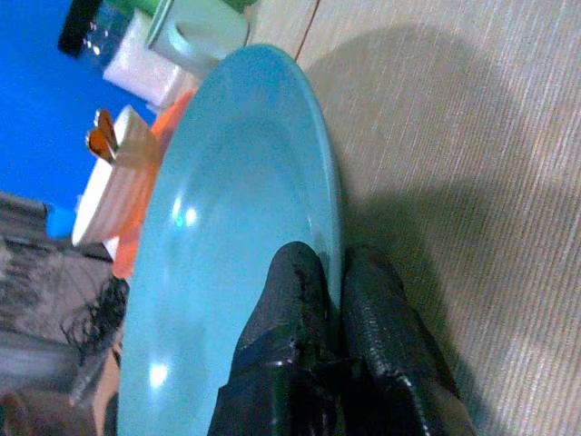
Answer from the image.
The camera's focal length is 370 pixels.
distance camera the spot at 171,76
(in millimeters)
493

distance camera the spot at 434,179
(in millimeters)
127

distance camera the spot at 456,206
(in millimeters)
118

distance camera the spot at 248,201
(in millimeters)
178

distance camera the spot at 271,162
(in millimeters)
159

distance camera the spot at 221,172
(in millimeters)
201

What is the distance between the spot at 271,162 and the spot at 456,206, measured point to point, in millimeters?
77

